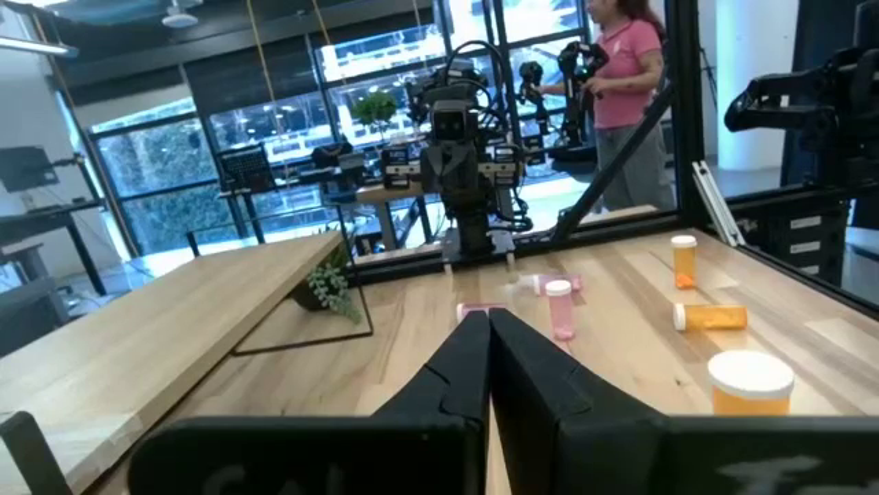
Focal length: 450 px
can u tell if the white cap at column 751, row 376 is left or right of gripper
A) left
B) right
B) right
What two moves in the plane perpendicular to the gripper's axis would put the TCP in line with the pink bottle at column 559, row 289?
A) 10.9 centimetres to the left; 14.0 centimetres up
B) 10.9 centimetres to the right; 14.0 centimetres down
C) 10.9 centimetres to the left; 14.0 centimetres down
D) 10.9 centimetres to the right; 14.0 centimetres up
B) 10.9 centimetres to the right; 14.0 centimetres down
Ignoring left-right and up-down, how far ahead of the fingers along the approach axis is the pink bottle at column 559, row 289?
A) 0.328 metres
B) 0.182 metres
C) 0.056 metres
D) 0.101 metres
A) 0.328 metres
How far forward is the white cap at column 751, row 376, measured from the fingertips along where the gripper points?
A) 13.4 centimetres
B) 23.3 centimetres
A) 13.4 centimetres
